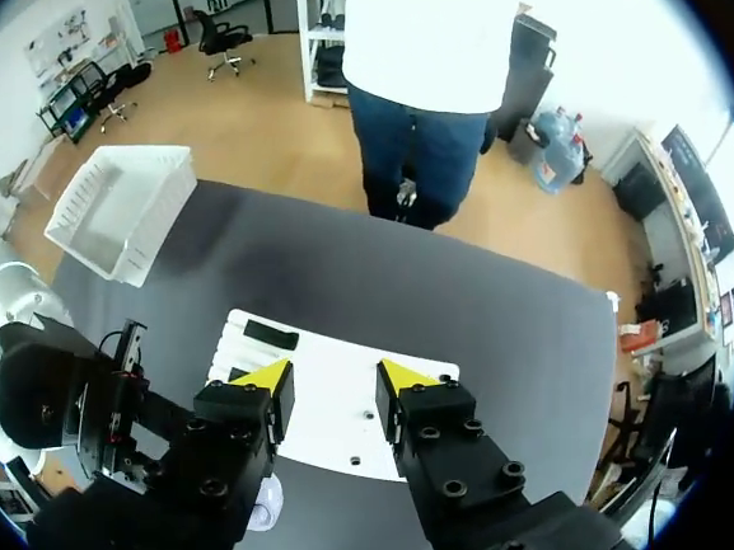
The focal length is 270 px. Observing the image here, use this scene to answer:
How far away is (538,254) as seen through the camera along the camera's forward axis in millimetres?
1321

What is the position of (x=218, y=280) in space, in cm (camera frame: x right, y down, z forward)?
(-20.4, 0.8, 33.2)

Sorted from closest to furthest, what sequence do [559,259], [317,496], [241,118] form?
[317,496]
[559,259]
[241,118]

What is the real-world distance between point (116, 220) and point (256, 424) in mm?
557

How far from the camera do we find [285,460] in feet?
0.83

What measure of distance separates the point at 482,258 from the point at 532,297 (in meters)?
0.11

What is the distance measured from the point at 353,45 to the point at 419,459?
2.096 feet

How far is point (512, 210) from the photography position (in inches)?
55.89

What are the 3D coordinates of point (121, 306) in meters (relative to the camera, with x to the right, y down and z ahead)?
(-0.386, 0.055, 0.293)

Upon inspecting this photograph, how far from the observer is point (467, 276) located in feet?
1.22

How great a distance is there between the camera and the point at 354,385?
0.29 meters

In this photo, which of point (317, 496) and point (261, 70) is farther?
point (261, 70)

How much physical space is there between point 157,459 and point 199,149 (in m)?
1.85

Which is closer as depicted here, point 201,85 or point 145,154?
point 145,154

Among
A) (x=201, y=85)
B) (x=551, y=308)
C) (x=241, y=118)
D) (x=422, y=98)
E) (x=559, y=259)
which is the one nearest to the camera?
(x=551, y=308)

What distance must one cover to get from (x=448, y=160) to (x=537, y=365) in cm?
49.7

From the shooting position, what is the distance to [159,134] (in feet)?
4.86

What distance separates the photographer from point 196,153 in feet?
4.62

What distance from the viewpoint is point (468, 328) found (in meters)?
0.34

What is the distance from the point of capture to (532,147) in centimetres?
145.3

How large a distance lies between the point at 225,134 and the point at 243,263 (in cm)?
168.6

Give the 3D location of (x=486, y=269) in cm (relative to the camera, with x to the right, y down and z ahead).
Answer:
(18.0, -0.7, 37.8)

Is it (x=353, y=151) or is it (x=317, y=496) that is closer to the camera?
(x=317, y=496)
